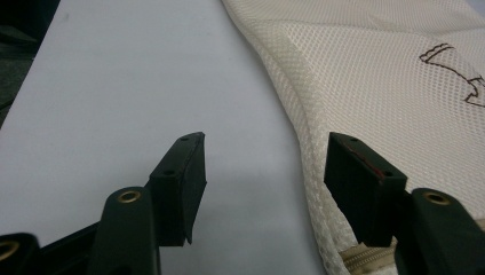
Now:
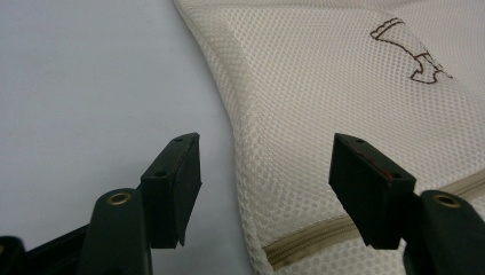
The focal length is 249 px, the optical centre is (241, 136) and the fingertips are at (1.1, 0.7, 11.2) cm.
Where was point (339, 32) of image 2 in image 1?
[390, 53]
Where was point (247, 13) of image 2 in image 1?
[306, 29]
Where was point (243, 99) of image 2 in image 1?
[309, 105]
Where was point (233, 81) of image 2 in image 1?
[297, 89]
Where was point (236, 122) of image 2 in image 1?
[301, 126]
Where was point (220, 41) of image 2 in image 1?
[283, 52]
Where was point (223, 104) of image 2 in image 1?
[285, 111]
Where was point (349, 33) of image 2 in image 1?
[399, 55]
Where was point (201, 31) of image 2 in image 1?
[263, 42]
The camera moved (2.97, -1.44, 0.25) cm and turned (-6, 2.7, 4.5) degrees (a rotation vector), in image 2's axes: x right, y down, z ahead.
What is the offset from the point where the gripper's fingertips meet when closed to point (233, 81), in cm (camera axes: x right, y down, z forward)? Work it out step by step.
Match in image 1: (297, 89)
Lens distortion: small
With the camera's turn undone = (297, 89) rotated by (6, -2.7, -4.5) degrees = (281, 58)
Shift in x = 281 - 233 = 48 px
Pixels from centre = 281 - 241 = 40 px
Depth = (focal length * move right - pixels from centre * move ahead) / shift = (249 * 2.97 - 40 * 0.25) / 48 = (739.53 - 10) / 48 = 729.53 / 48 = 15.2 cm
Right of the camera = (x - centre x) * depth / focal length = (233 - 241) * 15.2 / 249 = -0.5 cm
Down from the camera = (y - centre y) * depth / focal length = (81 - 136) * 15.2 / 249 = -3.4 cm
Offset = (right, down, depth) - fingertips = (-0.5, -3.4, 15.2) - (1.1, 0.7, 11.2) = (-1.6, -4.1, 4.0) cm
Between the fingers? no
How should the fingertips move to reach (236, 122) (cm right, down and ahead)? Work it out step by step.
Match in image 1: (301, 126)
Lens distortion: small
With the camera's turn undone = (301, 126) rotated by (6, -2.7, -4.5) degrees = (287, 96)
Shift in x = 287 - 236 = 51 px
Pixels from centre = 287 - 241 = 46 px
Depth = (focal length * move right - pixels from centre * move ahead) / shift = (249 * 2.97 - 46 * 0.25) / 51 = (739.53 - 11.5) / 51 = 728.03 / 51 = 14.3 cm
Right of the camera = (x - centre x) * depth / focal length = (236 - 241) * 14.3 / 249 = -0.3 cm
Down from the camera = (y - centre y) * depth / focal length = (122 - 136) * 14.3 / 249 = -0.8 cm
Offset = (right, down, depth) - fingertips = (-0.3, -0.8, 14.3) - (1.1, 0.7, 11.2) = (-1.4, -1.5, 3.1) cm
Between the fingers? no
